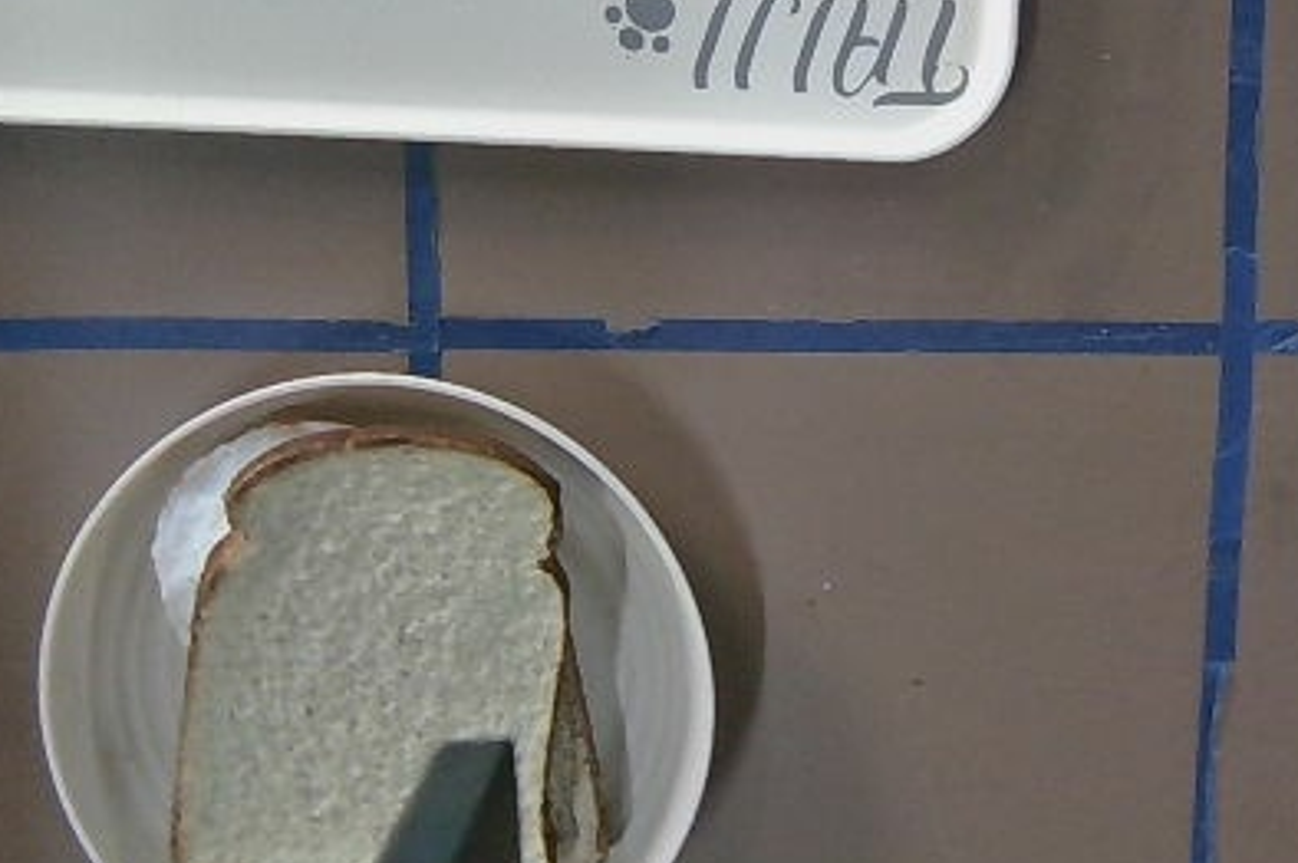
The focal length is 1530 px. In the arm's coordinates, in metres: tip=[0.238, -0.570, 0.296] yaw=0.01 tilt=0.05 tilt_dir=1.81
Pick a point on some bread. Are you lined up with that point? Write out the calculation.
Bread: at (383, 604)
Spot straight below the gripper: (883, 358)
Error right in the image: about -0.143 m
Error up in the image: about -0.062 m
Image right, in the arm's axes = (cos(yaw), sin(yaw)) = (cos(0.01), sin(0.01)) = (1.000, 0.010)
Image up, in the arm's axes = (-sin(yaw), cos(yaw)) = (-0.010, 1.000)
Move = error right * image right + error up * image up = -0.143 * (1.000, 0.010) + (-0.062) * (-0.010, 1.000) = (-0.142, -0.063) m
Target = tip + move = (0.238, -0.570) + (-0.142, -0.063) = (0.096, -0.633) m
Distance to move = sqrt((-0.142)^2 + (-0.063)^2) = 0.155 m
Lined up (within 0.02 m)? 0.155 >= 0.02, so no
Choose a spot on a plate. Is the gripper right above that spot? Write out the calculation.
Plate: at (113, 653)
Spot straight below the gripper: (883, 358)
Error right in the image: about -0.234 m
Error up in the image: about -0.083 m
Image right, in the arm's axes = (cos(yaw), sin(yaw)) = (cos(0.01), sin(0.01)) = (1.000, 0.010)
Image up, in the arm's axes = (-sin(yaw), cos(yaw)) = (-0.010, 1.000)
Move = error right * image right + error up * image up = -0.234 * (1.000, 0.010) + (-0.083) * (-0.010, 1.000) = (-0.233, -0.085) m
Target = tip + move = (0.238, -0.570) + (-0.233, -0.085) = (0.005, -0.655) m
Distance to move = sqrt((-0.233)^2 + (-0.085)^2) = 0.248 m
Lined up (within 0.02 m)? 0.248 >= 0.02, so no
